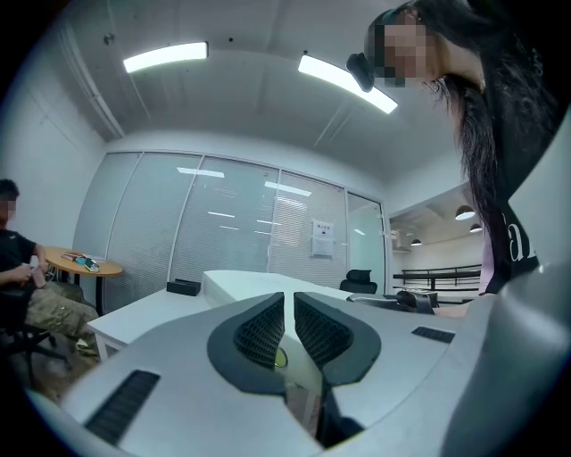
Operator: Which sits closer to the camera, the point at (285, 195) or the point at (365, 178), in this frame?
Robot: The point at (285, 195)
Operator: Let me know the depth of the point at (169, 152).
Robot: 1.32 m
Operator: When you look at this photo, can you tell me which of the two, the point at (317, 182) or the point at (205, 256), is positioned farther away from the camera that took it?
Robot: The point at (317, 182)
